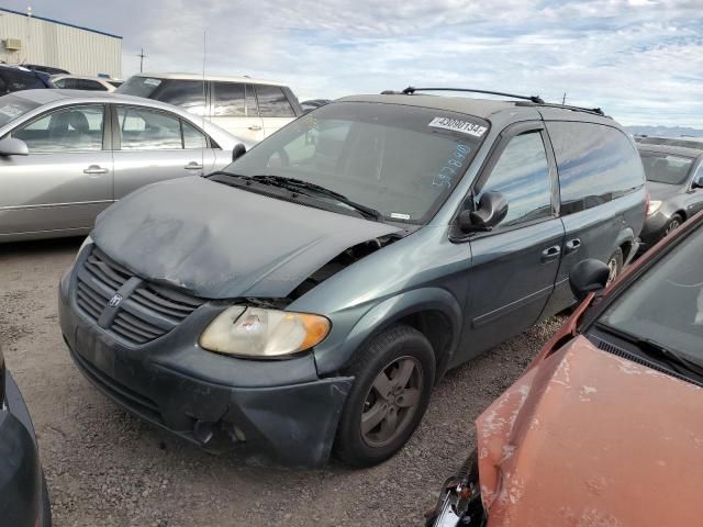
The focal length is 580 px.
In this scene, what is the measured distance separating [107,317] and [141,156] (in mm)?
3465

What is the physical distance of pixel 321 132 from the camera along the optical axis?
3779 mm

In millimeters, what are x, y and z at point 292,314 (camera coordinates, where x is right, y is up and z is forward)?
(-237, -206, 2354)

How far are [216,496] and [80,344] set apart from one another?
3.04 feet

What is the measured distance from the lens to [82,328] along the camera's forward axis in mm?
2635

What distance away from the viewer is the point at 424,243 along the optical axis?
2799 mm

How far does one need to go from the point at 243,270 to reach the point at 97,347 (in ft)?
2.45

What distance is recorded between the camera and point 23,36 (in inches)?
1400

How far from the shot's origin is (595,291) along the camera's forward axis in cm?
246

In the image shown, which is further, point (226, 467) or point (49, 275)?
point (49, 275)

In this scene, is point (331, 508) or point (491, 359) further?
point (491, 359)

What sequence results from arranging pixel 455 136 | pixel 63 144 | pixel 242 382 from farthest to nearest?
pixel 63 144
pixel 455 136
pixel 242 382

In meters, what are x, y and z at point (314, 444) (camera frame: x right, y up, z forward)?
(-0.15, -0.74, 2.40)

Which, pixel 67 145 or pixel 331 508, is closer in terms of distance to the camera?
pixel 331 508

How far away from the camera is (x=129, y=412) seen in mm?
2539

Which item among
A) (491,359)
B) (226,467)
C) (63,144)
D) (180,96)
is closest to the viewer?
(226,467)

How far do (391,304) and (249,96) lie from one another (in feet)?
23.7

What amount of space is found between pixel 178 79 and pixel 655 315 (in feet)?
25.7

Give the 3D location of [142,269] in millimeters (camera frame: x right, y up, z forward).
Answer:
(-921, -27, 2568)

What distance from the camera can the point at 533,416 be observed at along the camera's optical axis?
5.42 ft

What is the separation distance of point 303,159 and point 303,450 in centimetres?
188

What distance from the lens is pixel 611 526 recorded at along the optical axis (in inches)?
51.3

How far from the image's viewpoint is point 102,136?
545cm
